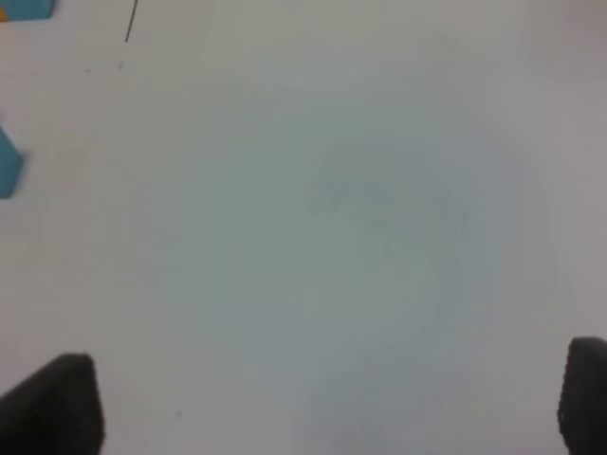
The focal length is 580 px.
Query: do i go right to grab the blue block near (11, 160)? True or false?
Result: false
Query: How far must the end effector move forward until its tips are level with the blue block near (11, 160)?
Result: Close to 34.1 centimeters.
